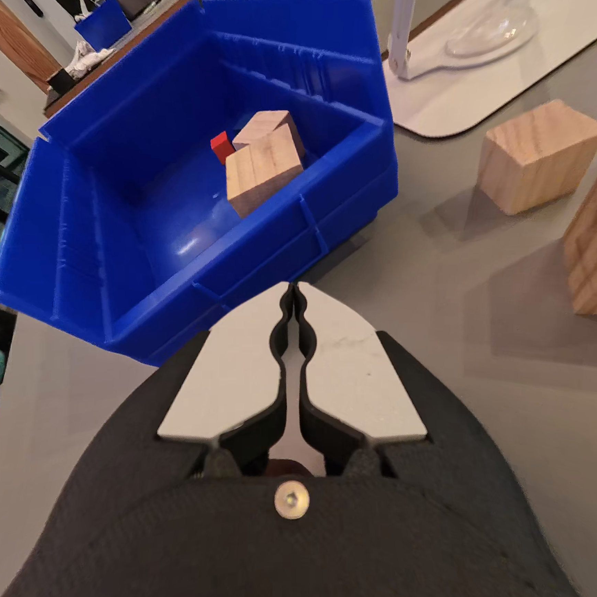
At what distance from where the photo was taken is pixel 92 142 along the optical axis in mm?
314

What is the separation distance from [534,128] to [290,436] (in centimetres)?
22.6

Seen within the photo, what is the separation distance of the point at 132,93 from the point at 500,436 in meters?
0.436

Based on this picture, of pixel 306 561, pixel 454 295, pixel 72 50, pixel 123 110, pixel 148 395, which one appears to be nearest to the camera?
pixel 306 561

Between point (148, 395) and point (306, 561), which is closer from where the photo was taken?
point (306, 561)

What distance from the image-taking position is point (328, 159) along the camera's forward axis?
0.516 feet

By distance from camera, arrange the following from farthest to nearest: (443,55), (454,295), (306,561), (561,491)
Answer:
1. (443,55)
2. (454,295)
3. (561,491)
4. (306,561)

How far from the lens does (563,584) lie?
0.042 meters

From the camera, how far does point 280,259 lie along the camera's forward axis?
0.578 feet

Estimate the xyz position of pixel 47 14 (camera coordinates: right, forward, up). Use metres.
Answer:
(-2.138, 2.412, 2.404)

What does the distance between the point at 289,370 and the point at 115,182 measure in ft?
1.100

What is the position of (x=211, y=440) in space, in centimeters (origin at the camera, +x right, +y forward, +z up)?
(-1.9, 6.1, -3.2)

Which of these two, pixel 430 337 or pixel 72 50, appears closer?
pixel 430 337

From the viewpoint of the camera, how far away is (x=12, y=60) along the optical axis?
5.408ft

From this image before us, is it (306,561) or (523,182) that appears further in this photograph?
(523,182)

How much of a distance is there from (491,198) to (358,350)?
174 mm

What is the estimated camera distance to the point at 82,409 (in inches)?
9.84

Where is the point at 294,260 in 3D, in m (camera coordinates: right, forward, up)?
(-0.003, 0.183, 0.024)

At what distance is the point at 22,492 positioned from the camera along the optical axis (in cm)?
22.8

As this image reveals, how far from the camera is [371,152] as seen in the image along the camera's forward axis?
6.30 inches

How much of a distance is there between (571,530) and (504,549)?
0.107 metres

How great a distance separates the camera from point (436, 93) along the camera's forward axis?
26.6 cm

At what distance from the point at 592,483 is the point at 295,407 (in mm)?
137
